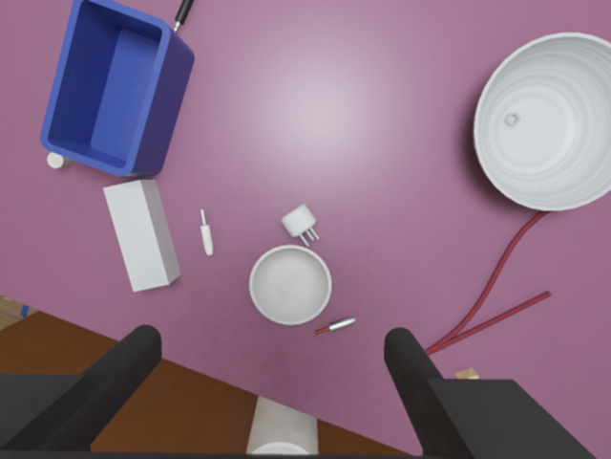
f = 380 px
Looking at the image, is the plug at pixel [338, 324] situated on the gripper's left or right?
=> right
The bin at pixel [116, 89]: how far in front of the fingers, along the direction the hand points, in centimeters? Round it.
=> 27 cm
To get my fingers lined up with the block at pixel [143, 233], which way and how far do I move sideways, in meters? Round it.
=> left: 0.15 m
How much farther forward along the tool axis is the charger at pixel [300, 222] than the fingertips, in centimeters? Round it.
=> 25 cm
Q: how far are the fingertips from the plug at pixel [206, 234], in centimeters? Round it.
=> 28 cm
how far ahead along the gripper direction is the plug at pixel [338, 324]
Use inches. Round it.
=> 11 in
